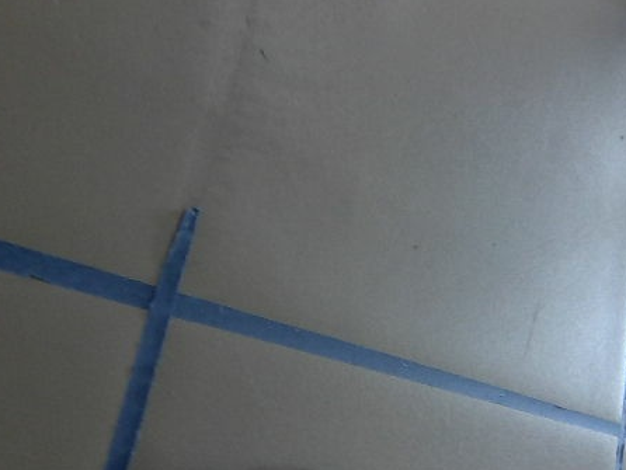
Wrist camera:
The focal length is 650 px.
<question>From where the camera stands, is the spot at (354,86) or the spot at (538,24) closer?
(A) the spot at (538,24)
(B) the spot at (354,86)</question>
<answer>B</answer>
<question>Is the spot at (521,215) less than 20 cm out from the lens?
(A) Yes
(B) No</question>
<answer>B</answer>
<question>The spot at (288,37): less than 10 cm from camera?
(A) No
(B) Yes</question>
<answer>A</answer>
